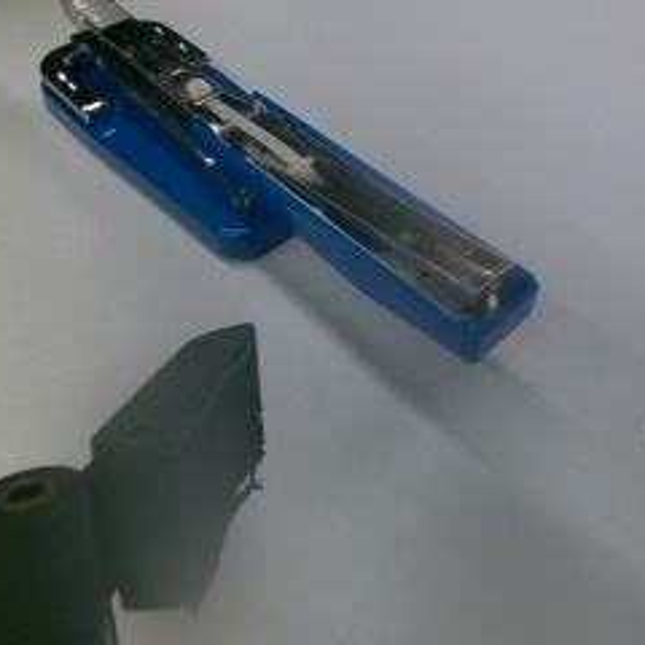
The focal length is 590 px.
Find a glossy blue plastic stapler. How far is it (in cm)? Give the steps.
Location: (227, 159)
Opposite edges: (228, 256), (314, 129)
Size in the image = √((314 - 228)² + (256 - 129)²) = 153 px
Real size ≈ 4.6 cm
Distance = focal length · real size / size in the image = 590 · 4.6 / 153 = 17.7 cm
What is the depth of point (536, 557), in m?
0.13
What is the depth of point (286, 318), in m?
0.17
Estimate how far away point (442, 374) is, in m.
0.16
